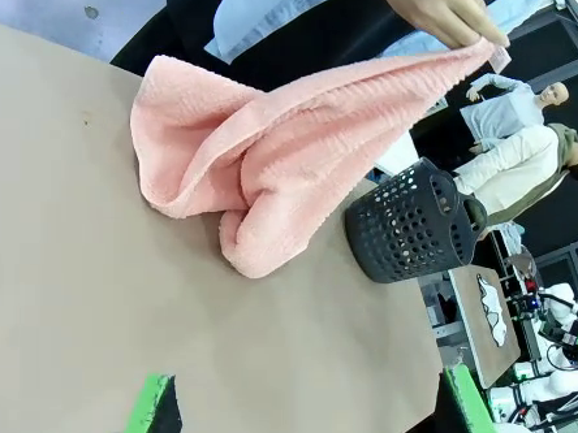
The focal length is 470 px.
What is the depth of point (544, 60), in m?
4.48
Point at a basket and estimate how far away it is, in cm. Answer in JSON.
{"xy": [413, 226], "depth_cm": 85.8}
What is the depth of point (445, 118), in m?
3.31
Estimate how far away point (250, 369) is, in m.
0.58
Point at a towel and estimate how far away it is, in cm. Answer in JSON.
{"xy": [272, 159], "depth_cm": 55.2}
